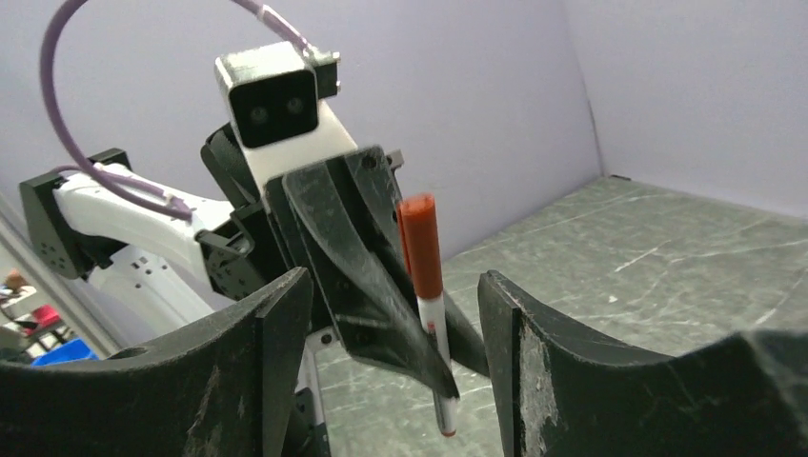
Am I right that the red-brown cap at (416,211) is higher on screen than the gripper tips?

Yes.

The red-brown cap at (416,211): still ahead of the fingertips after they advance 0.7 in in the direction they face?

No.

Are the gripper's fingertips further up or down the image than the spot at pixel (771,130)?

Down.

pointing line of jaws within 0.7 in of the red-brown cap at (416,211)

No.

